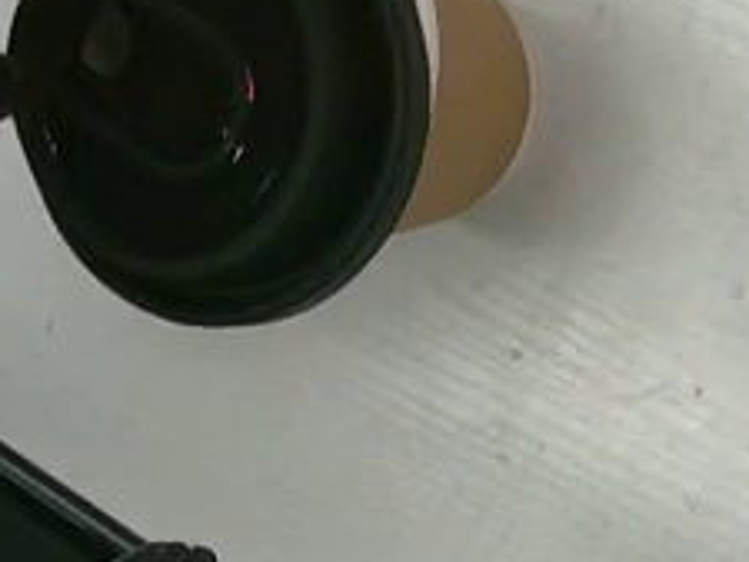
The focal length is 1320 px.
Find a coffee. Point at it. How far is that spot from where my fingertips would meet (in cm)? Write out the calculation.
Where the fingertips would meet: at (489, 513), depth ≈ 14.9 cm
Coffee: at (261, 91), depth ≈ 23.7 cm
Ahead = object depth - fingertip depth = 23.7 - 14.9 = 8.8 cm
Right of the fingertips ≈ -4.3 cm
Down from the fingertips ≈ -6.5 cm
Straight-line distance = sqrt(ahead^2 + right^2 + down^2) = sqrt(8.8^2 + (-4.3)^2 + (-6.5)^2) = 11.8 cm
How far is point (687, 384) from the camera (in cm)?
32.5
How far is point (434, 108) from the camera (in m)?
0.256
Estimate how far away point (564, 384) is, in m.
0.338
